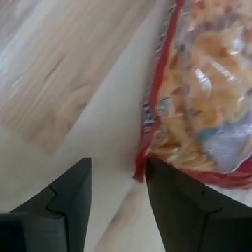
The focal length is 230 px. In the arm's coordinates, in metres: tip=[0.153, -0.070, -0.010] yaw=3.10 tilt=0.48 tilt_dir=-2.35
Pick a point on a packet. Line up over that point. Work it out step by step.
Packet: at (226, 91)
Spot straight below the gripper: (116, 165)
Error right in the image ~ 0.037 m
Error up in the image ~ 0.035 m
Image right, in the arm's axes = (cos(yaw), sin(yaw)) = (cos(3.10), sin(3.10)) = (-0.999, 0.042)
Image up, in the arm's axes = (-sin(yaw), cos(yaw)) = (-0.042, -0.999)
Move = error right * image right + error up * image up = 0.037 * (-0.999, 0.042) + 0.035 * (-0.042, -0.999) = (-0.038, -0.033) m
New position = tip + move = (0.153, -0.070) + (-0.038, -0.033) = (0.115, -0.103) m
Distance to move = sqrt((-0.038)**2 + (-0.033)**2) = 0.050 m
Lined up before moving (within 0.02 m)? 0.050 >= 0.02, so no
